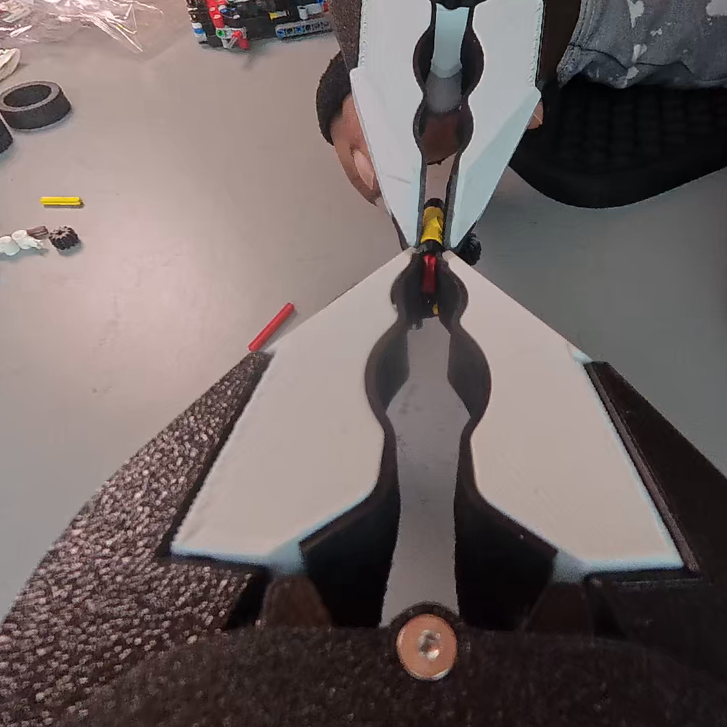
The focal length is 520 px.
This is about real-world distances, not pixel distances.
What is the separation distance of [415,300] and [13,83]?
1.531 ft

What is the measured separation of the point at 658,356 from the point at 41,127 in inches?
17.04

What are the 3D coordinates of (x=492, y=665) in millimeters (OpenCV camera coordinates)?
(13, 29, 52)

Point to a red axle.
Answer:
[271, 326]

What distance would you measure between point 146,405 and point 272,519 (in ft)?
0.643

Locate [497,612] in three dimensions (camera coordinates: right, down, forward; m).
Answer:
(0.048, 0.084, 0.185)

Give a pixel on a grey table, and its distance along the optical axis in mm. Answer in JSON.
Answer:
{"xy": [155, 361], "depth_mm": 263}

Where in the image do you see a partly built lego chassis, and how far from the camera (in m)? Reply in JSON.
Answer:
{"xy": [256, 4], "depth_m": 0.427}

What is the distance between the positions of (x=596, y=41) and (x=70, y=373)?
1.137 ft

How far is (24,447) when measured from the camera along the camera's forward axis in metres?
0.246

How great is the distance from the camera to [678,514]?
66 mm

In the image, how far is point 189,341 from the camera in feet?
0.879

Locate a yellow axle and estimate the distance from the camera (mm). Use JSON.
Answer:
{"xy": [61, 201], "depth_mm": 333}

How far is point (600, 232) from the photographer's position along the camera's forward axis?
277 millimetres

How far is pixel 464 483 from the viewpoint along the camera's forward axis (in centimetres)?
7.5

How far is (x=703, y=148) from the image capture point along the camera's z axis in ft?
0.925

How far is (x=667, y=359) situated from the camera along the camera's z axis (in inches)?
9.01

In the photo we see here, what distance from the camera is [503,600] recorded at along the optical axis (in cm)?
18.6
